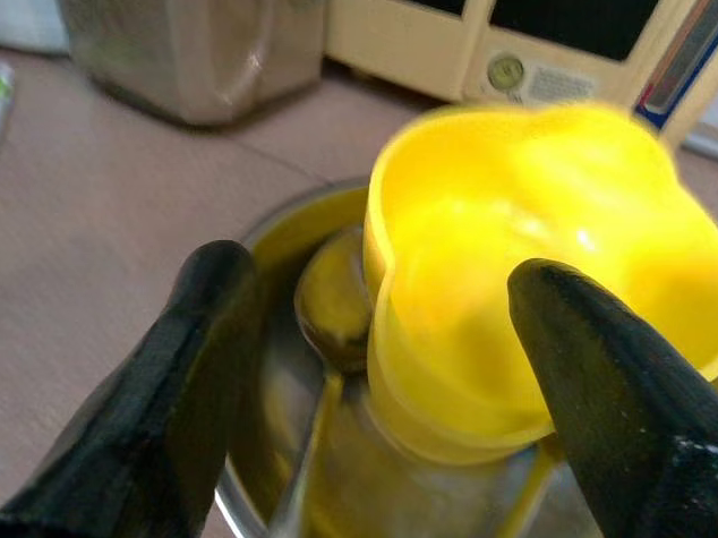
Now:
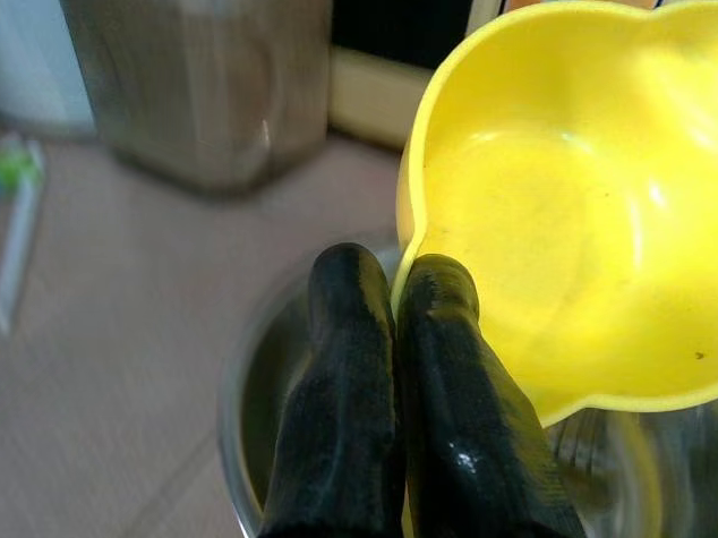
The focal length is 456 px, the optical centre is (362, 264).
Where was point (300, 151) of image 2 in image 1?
[291, 84]
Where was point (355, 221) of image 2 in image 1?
[345, 163]
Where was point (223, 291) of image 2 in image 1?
[196, 227]
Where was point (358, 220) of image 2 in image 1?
[348, 162]
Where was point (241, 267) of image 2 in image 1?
[218, 203]
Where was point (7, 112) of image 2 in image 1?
out of view
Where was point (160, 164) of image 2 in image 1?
[136, 88]
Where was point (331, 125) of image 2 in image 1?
[328, 61]
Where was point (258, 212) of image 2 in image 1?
[242, 147]
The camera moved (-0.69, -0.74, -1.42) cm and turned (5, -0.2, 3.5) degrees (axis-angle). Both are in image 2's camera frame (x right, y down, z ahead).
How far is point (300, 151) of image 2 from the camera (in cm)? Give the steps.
Match in image 1: (291, 84)
Lens distortion: small
Without the rotation = (291, 84) rotated by (-5, 0.2, -3.5) degrees = (285, 133)
Disparity in y = 133 - 151 = -18 px
Pixels from centre = 133 - 264 = -131 px
Depth = (focal length * move down - pixels from centre * move ahead) / disparity = (456 * (-0.74) - (-131) * (-1.42)) / (-18) = (-337.44 - 186.02) / (-18) = -523.46 / (-18) = 29.1 cm
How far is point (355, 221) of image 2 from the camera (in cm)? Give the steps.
Match in image 1: (345, 163)
Lens distortion: small
Without the rotation = (345, 163) rotated by (-5, 0.2, -3.5) degrees = (342, 205)
Disparity in y = 205 - 221 = -16 px
Pixels from centre = 205 - 264 = -59 px
Depth = (focal length * move down - pixels from centre * move ahead) / disparity = (456 * (-0.74) - (-59) * (-1.42)) / (-16) = (-337.44 - 83.78) / (-16) = -421.22 / (-16) = 26.3 cm
